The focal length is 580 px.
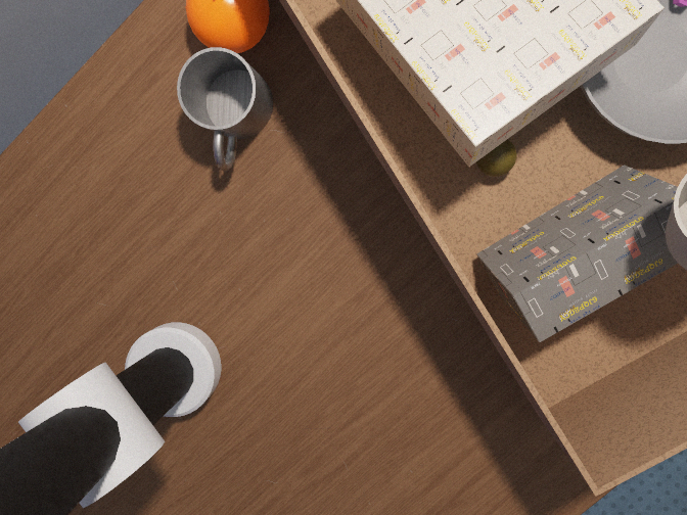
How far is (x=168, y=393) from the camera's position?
1.781ft

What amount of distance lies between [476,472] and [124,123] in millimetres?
546

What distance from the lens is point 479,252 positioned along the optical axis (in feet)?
1.947

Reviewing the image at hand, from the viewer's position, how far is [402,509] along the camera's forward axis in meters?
0.651

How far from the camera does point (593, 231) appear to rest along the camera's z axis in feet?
1.693

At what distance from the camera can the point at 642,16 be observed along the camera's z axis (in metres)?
0.456

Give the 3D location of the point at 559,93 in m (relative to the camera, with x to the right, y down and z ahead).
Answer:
(0.182, -0.138, 0.489)

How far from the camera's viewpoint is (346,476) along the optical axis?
2.138 feet

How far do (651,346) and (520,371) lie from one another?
24.1cm

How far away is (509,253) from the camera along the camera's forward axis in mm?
561

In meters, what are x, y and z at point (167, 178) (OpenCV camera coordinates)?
(-0.194, -0.087, 0.633)

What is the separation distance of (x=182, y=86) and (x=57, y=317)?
1.018ft

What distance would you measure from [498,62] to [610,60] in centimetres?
11.6

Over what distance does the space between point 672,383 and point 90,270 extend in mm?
606

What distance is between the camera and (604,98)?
1.888 ft

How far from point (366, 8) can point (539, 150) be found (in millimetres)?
236

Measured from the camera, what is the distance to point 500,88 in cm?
46.4

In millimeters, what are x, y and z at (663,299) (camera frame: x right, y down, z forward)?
(332, 44, 605)
